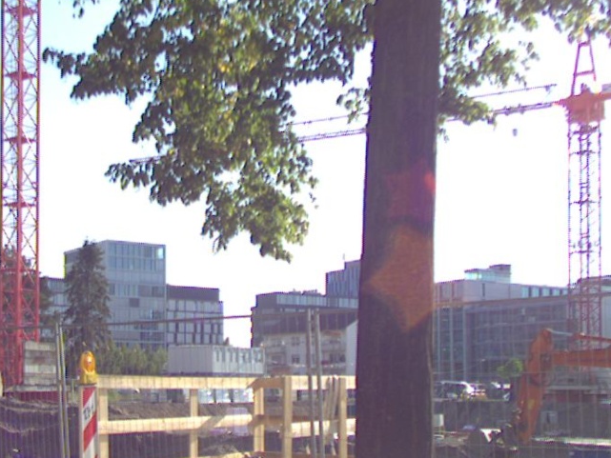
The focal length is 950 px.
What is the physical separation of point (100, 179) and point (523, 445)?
30.9 m

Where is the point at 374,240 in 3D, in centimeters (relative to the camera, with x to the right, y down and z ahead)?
(35, 7, 533)

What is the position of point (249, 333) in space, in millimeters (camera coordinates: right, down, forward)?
(-551, 994, 9415)

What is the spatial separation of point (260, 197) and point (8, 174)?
61448 mm

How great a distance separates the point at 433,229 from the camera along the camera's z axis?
5.39m

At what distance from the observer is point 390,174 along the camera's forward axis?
17.4ft

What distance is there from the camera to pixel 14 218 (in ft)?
215

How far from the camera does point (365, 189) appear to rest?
5.32 meters

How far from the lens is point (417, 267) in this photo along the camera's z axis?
5219 millimetres

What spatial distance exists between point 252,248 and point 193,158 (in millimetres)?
1227

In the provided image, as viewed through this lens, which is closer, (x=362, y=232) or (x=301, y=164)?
(x=362, y=232)

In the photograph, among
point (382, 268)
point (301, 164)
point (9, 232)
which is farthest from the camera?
point (9, 232)

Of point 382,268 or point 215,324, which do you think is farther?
point 215,324

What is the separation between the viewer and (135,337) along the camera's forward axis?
10.2m

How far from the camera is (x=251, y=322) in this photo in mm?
9507

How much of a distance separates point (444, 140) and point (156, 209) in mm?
2320

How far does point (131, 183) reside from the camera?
304 inches

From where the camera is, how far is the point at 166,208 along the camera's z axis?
25.8ft

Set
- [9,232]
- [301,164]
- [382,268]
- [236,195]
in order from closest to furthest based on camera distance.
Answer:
1. [382,268]
2. [301,164]
3. [236,195]
4. [9,232]

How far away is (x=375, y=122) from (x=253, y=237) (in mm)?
3832

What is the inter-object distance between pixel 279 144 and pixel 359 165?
2021 mm

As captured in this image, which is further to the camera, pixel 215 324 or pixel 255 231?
pixel 215 324

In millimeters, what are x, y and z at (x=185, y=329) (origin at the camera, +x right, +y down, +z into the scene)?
(-1243, 1013, 9859)
